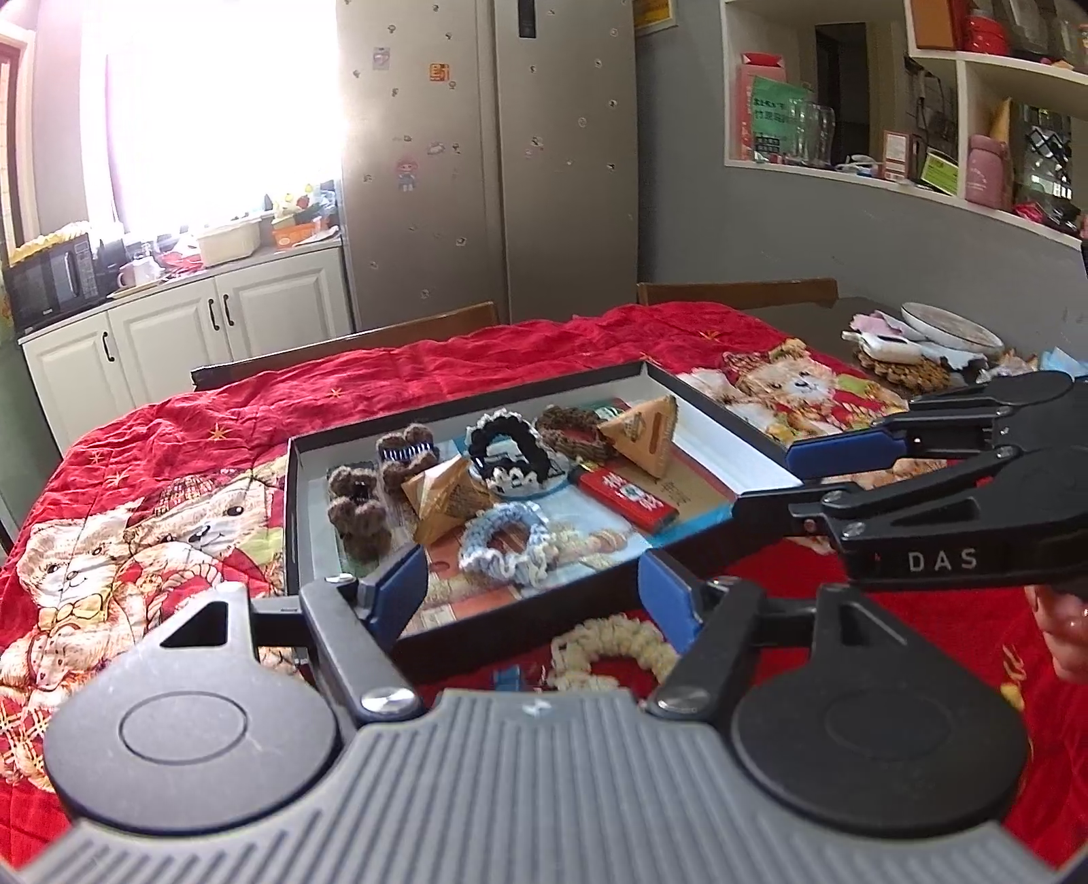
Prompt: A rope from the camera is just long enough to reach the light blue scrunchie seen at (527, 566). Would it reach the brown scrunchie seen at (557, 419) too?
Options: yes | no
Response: no

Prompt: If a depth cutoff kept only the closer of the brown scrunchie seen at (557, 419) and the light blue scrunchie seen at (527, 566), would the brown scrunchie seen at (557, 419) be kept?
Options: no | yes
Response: no

